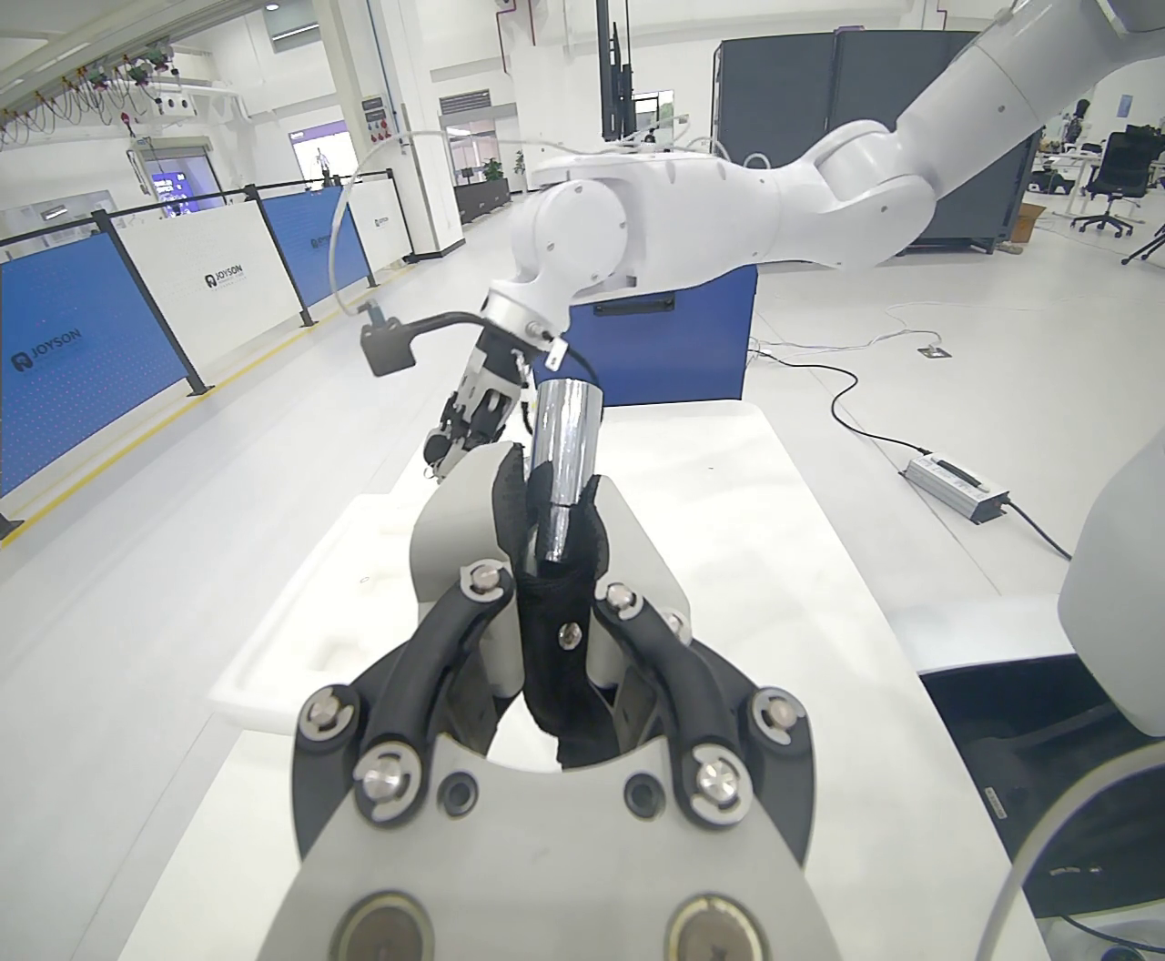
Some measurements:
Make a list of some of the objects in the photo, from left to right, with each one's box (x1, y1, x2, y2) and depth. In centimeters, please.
white barrier panel: [118, 202, 300, 369]; 324.5 cm
white plastic tray: [210, 453, 435, 734]; 45.4 cm
blue barrier panel: [262, 187, 370, 306]; 397.9 cm
white barrier panel: [350, 178, 411, 271]; 517.1 cm
blue barrier panel: [534, 266, 757, 407]; 77.2 cm
dark gray cabinet: [713, 31, 1038, 250]; 290.9 cm
silver power adapter: [902, 452, 1009, 524]; 123.3 cm

